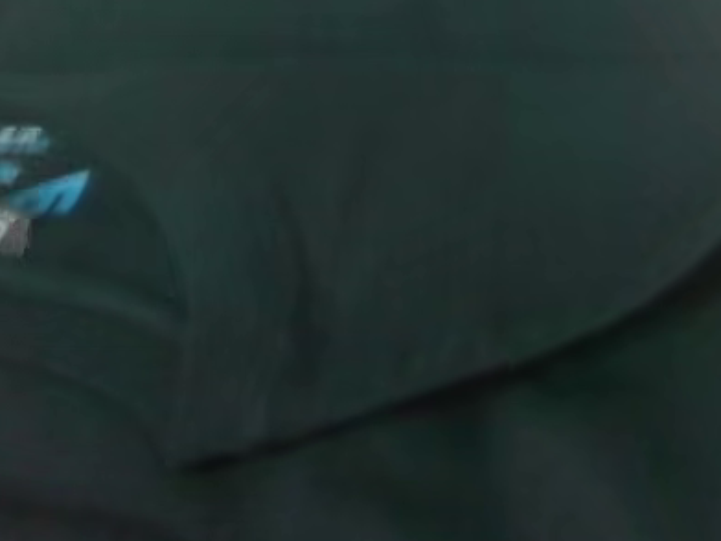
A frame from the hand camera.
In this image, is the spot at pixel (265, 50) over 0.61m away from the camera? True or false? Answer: False.
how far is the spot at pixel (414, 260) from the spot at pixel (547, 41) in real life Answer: 0.067m.
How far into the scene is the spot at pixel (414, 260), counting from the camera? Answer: 0.269m.
